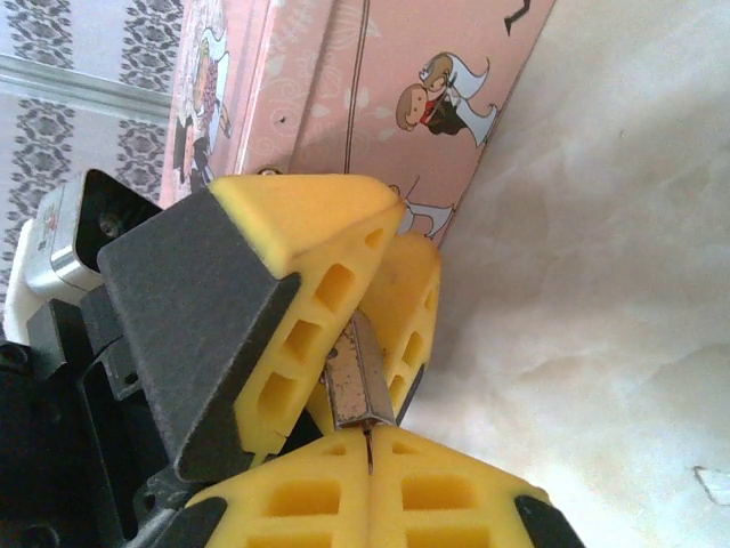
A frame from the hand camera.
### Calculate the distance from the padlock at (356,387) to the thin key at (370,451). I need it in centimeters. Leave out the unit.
1.6

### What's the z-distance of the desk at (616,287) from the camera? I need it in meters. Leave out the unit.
0.117

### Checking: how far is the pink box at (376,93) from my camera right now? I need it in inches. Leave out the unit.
5.1

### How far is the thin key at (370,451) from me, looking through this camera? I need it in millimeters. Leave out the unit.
78

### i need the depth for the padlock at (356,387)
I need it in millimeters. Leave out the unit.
92

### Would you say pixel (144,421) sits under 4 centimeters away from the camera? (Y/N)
N

